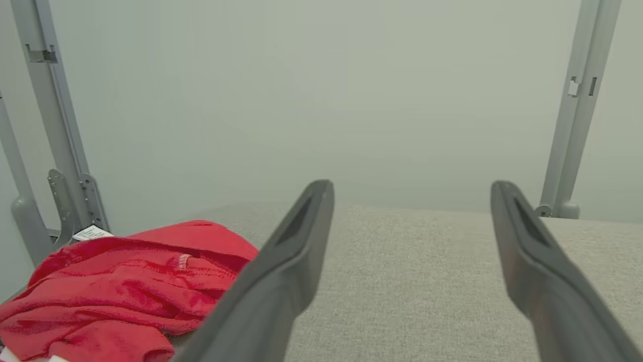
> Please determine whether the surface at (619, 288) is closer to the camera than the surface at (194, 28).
yes
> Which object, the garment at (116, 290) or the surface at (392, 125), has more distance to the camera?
surface at (392, 125)
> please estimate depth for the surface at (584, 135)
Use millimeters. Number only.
679
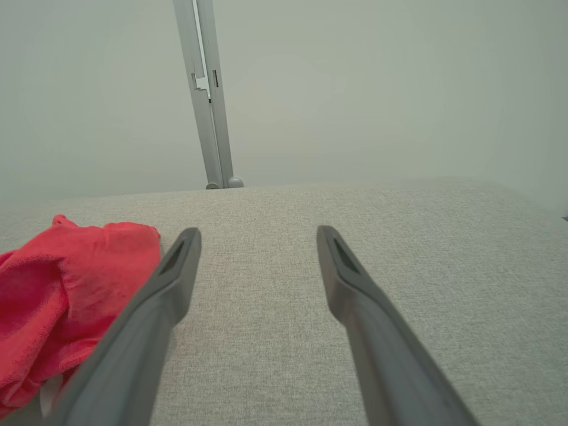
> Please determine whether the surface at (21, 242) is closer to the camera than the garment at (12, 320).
no
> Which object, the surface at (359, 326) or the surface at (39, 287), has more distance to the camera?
surface at (39, 287)
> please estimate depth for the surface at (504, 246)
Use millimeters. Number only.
318
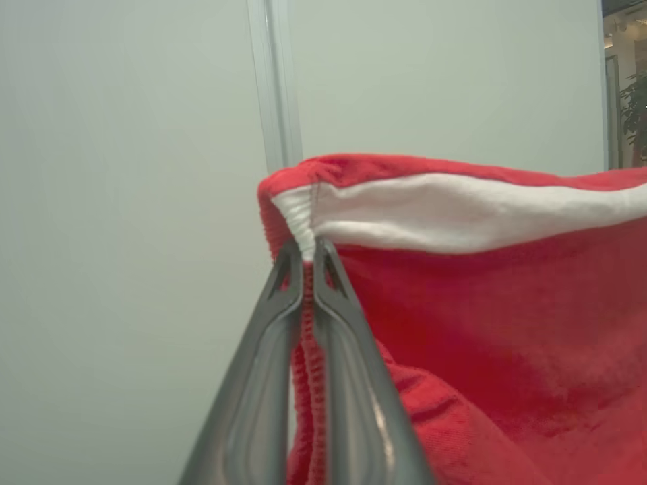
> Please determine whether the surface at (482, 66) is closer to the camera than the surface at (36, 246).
no
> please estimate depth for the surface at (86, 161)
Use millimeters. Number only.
434
